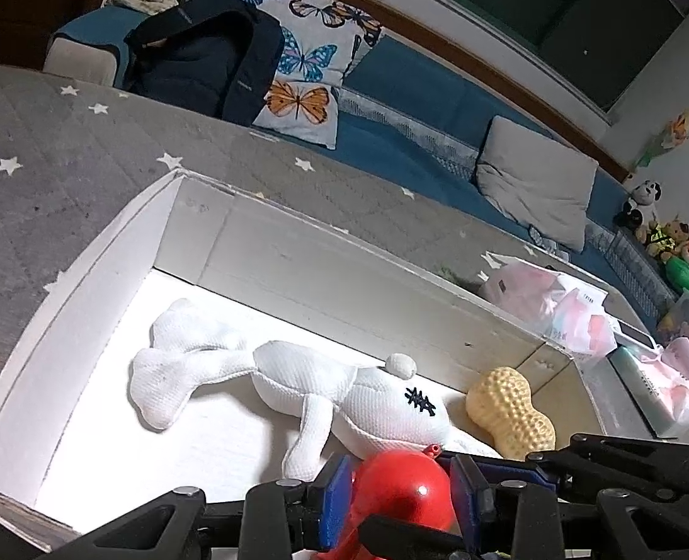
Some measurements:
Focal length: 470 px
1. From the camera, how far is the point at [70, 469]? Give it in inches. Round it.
~6in.
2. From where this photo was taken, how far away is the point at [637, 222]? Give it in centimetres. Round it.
~213cm.
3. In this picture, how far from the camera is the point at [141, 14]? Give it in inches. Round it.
~41in.
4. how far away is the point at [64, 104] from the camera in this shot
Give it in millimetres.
~367mm.
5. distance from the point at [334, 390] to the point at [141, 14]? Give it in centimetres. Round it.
~129cm.
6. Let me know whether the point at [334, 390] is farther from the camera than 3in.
Yes.
